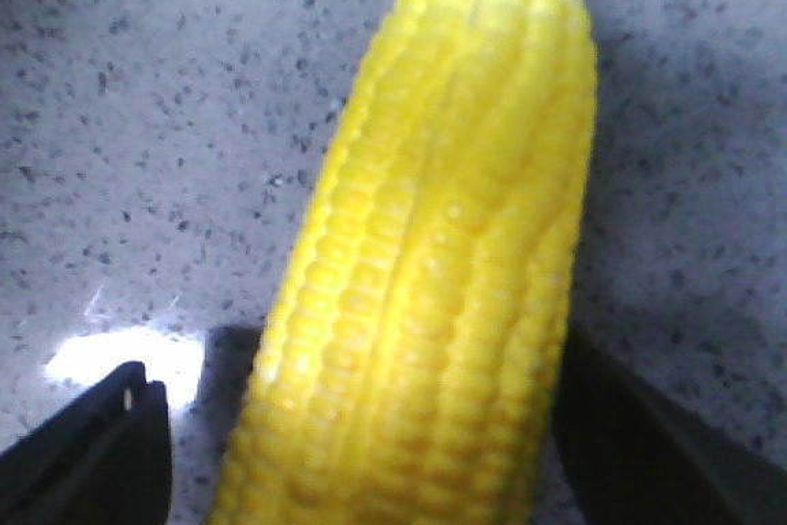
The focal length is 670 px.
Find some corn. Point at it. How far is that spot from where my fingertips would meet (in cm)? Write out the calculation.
Where the fingertips would meet: pixel (362, 404), depth: about 11.7 cm
Corn: pixel (387, 436), depth: about 9.3 cm
Ahead = object depth - fingertip depth = 9.3 - 11.7 = -2.4 cm
Right of the fingertips: about 0.3 cm
Down from the fingertips: about -0.2 cm
Straight-line distance = sqrt(ahead^2 + right^2 + down^2) = sqrt((-2.4)^2 + 0.3^2 + (-0.2)^2) = 2.4 cm
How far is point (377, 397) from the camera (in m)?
0.094
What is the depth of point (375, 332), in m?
0.096
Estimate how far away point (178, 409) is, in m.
0.142
